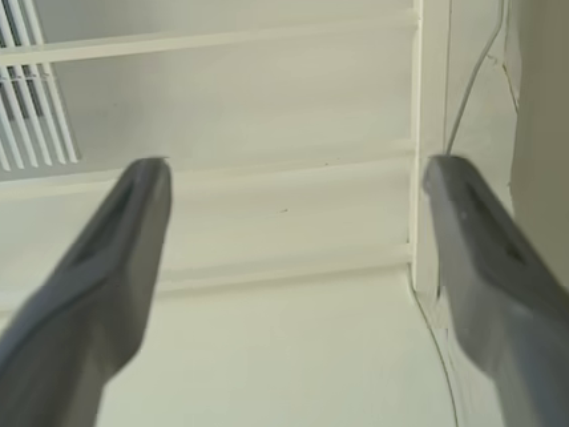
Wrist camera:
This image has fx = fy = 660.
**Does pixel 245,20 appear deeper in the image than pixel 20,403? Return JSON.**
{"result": true}

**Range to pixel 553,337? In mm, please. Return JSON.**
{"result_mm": 75}

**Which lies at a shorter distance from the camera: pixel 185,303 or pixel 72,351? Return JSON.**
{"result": "pixel 72,351"}

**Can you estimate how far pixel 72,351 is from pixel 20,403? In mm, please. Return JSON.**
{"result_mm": 9}

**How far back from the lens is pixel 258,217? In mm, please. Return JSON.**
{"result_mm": 1047}

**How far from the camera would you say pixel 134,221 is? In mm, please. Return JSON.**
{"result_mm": 91}

